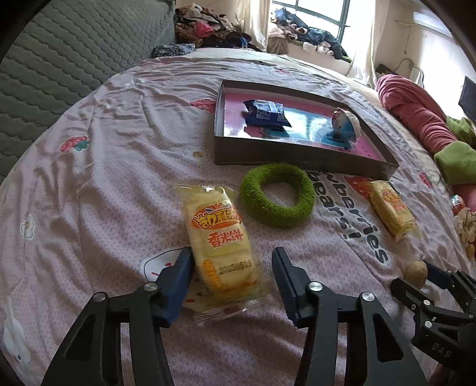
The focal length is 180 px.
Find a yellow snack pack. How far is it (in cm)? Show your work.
Location: (227, 263)
Edge pixels: (192, 247), (246, 233)
Size in the image = sqrt((246 - 192)^2 + (247 - 233)^2) = 56 px
Physical size ≈ 3.5 cm
Distance = focal length * physical size / size in the image = 180 * 3.5 / 56 = 11.2 cm
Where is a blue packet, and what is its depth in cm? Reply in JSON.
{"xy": [263, 113], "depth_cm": 25.0}
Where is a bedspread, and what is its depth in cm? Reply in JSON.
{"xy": [89, 209], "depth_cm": 13.9}
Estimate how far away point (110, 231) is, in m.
0.129
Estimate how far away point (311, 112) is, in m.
0.326
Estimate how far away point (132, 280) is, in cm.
10.9
